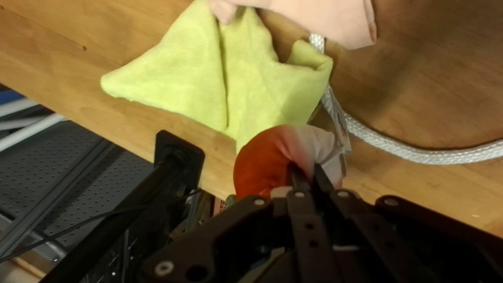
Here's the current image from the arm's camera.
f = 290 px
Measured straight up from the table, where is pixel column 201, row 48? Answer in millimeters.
~24 mm
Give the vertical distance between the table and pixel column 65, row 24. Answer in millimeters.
~0 mm
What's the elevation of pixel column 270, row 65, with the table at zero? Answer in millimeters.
~39 mm
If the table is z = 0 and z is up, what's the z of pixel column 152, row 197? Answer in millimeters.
~82 mm
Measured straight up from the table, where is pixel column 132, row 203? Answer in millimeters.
~106 mm
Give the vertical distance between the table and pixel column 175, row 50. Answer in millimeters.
~31 mm
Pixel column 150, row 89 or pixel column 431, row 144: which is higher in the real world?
Pixel column 150, row 89
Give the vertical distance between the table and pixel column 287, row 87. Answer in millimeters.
~40 mm
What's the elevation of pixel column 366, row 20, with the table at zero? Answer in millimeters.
~24 mm
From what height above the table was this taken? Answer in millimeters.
~274 mm
